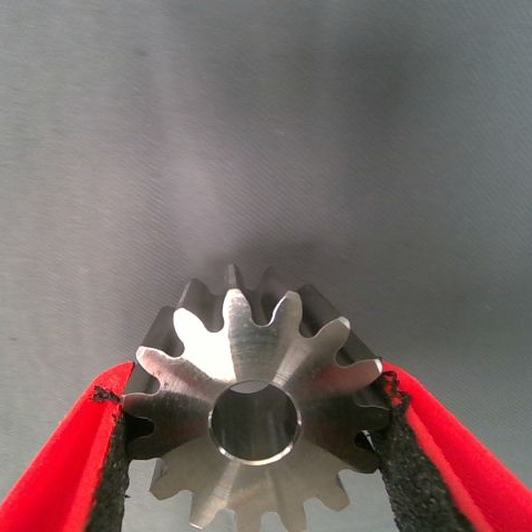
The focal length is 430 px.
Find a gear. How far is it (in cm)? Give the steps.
Pixel: (256, 415)
Edge pixels: (192, 491), (322, 326)
Apparent size = √((322 - 192)² + (491 - 326)²) = 210 px
Physical size ≈ 4.0 cm
Depth = focal length · physical size / apparent size = 430 · 4.0 / 210 = 8.2 cm
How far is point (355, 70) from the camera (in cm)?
10.5
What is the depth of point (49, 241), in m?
0.121
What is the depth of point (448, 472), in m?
0.062
